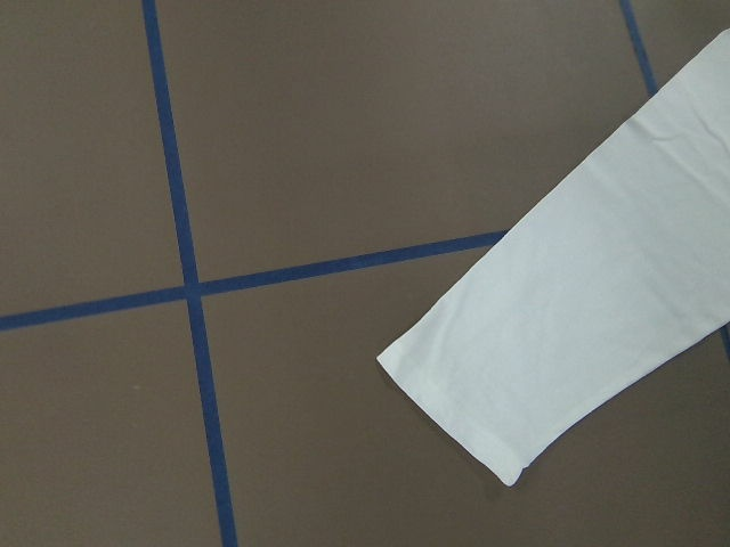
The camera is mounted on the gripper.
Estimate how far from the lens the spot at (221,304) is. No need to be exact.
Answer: roughly 38 centimeters
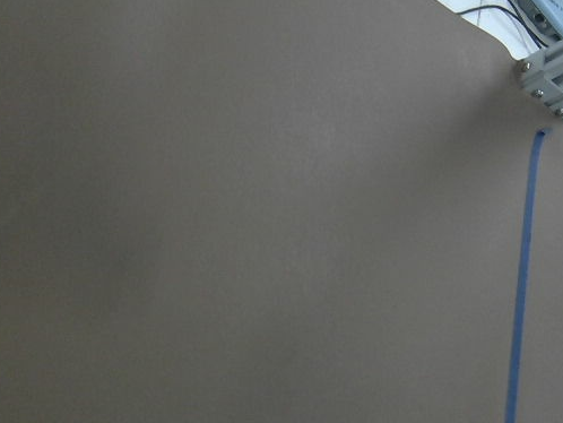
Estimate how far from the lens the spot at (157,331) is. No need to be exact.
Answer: roughly 25 centimeters
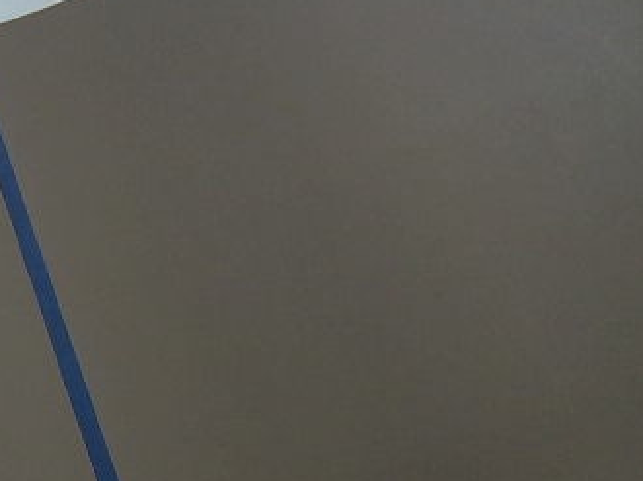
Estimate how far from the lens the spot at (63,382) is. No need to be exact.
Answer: roughly 45 centimeters
